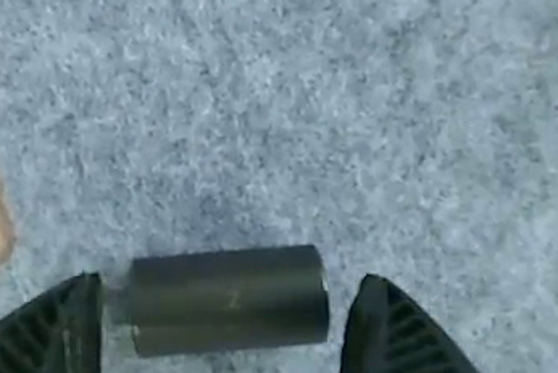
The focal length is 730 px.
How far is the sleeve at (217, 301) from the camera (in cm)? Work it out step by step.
Real size ≈ 1.7 cm
Endpoints: (214, 253), (222, 351)
Size in the image = √((222 - 214)² + (351 - 253)²) = 98 px
Distance = focal length · real size / size in the image = 730 · 1.7 / 98 = 12.7 cm
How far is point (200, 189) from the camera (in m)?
0.14
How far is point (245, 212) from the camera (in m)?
0.14
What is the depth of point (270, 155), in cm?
13.8
